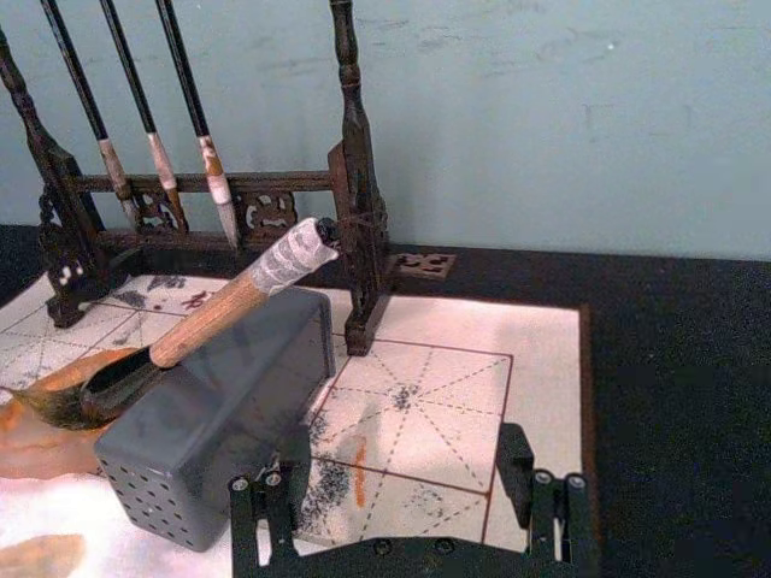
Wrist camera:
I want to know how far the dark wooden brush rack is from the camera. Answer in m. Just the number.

0.393

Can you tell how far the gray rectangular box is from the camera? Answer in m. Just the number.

0.203

